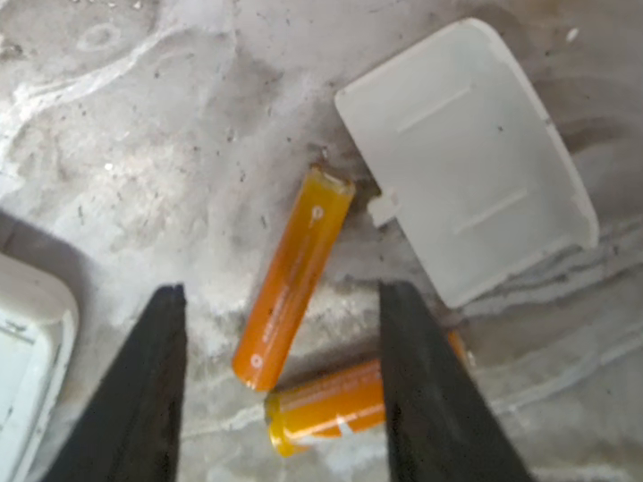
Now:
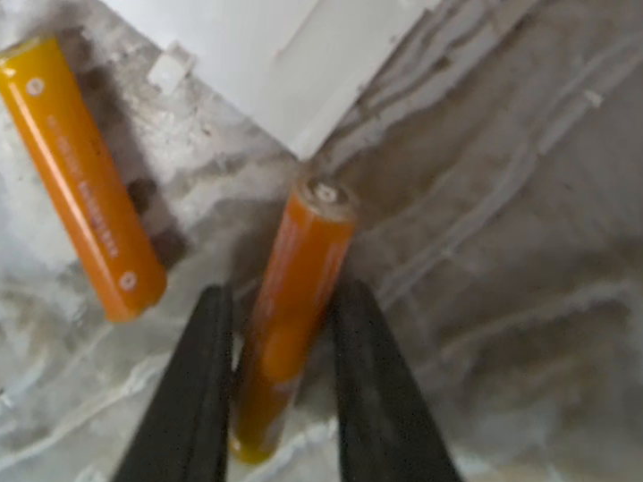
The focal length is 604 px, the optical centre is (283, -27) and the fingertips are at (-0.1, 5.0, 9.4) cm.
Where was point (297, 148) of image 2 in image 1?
[445, 297]
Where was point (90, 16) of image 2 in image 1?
[335, 142]
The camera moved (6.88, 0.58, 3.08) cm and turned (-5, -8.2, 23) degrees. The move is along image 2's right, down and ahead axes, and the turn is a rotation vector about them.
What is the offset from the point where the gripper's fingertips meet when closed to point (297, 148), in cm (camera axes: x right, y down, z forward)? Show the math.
Match in image 1: (445, 297)
Lens distortion: small
Without the rotation = (445, 297) rotated by (5, 8.2, -23) degrees = (641, 144)
Disparity in x = 641 - 297 = 344 px
Pixels from centre = 641 - 283 = 358 px
Depth = (focal length × move right - pixels from centre × move ahead) / disparity = (604 × 6.88 - 358 × 3.08) / 344 = (4155.52 - 1102.64) / 344 = 3052.88 / 344 = 8.9 cm
Right of the camera ≈ 0.2 cm
Down from the camera ≈ 2.4 cm
From the fingertips = (right, down, depth) - fingertips = (0.2, 2.4, 8.9) - (-0.1, 5.0, 9.4) = (0.3, -2.6, -0.5) cm
Between the fingers? no
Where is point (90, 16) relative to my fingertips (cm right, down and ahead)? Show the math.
Match in image 1: (335, 142)
Lens distortion: small
Without the rotation = (335, 142) rotated by (5, 8.2, -23) degrees = (473, 41)
Disparity in x = 473 - 90 = 383 px
Pixels from centre = 473 - 283 = 190 px
Depth = (focal length × move right - pixels from centre × move ahead) / disparity = (604 × 6.88 - 190 × 3.08) / 383 = (4155.52 - 585.2) / 383 = 3570.32 / 383 = 9.3 cm
Right of the camera = (x - centre x) × depth / focal length = (90 - 283) × 9.3 / 604 = -3.0 cm
Down from the camera = (y - centre y) × depth / focal length = (16 - (-27)) × 9.3 / 604 = 0.7 cm
From the fingertips = (right, down, depth) - fingertips = (-3.0, 0.7, 9.3) - (-0.1, 5.0, 9.4) = (-2.9, -4.3, -0.1) cm
Between the fingers? no
